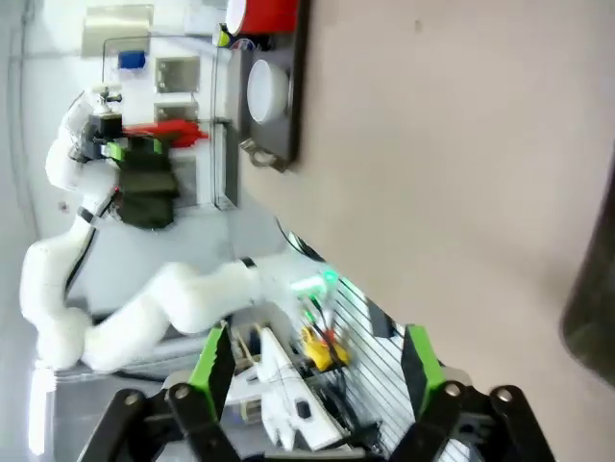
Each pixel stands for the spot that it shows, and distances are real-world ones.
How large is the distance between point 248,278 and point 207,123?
3.566 m

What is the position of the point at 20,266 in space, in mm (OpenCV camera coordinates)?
(-3134, 301, 2858)

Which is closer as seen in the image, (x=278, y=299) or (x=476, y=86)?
(x=476, y=86)

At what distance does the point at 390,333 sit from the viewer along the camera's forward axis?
671 mm

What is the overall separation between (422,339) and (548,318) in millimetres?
204

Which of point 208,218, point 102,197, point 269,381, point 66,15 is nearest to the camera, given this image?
point 102,197

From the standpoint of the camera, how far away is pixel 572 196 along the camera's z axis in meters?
0.216

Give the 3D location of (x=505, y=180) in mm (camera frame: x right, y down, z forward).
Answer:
(174, -51, 271)

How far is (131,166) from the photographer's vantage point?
3734 millimetres

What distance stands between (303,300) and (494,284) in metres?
0.593

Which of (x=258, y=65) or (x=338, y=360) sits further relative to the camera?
(x=338, y=360)

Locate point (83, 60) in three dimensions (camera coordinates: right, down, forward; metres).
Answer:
(-2.464, -1.945, 2.884)

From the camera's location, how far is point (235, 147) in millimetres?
3863

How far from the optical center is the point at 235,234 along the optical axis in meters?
4.220

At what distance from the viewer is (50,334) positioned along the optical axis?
0.600 metres

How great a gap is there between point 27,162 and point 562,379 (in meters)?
4.543

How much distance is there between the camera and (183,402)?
0.092 metres

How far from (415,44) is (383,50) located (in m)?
0.054

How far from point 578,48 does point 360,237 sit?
0.358 metres

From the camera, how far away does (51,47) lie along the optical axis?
2.633 metres

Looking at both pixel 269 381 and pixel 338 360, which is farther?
pixel 269 381

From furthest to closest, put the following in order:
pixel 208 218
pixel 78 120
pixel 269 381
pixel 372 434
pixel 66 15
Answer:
pixel 208 218
pixel 66 15
pixel 269 381
pixel 372 434
pixel 78 120

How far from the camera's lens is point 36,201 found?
323.1 centimetres
